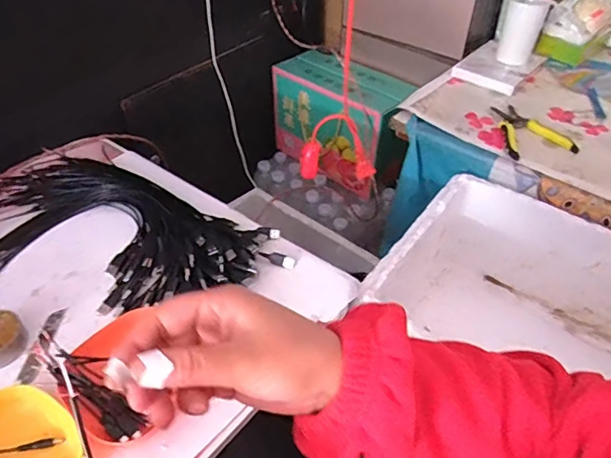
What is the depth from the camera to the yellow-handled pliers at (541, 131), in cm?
85.1
